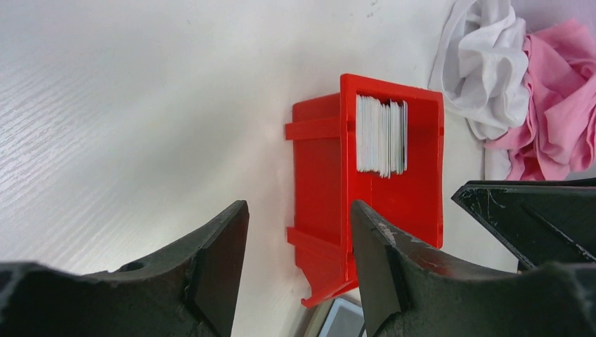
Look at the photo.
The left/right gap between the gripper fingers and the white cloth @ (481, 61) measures 20.9 cm to the right.
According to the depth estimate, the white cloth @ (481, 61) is 34.8 cm from the camera.
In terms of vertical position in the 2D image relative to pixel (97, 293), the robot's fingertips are further up.
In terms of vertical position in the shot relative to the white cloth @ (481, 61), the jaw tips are further down.
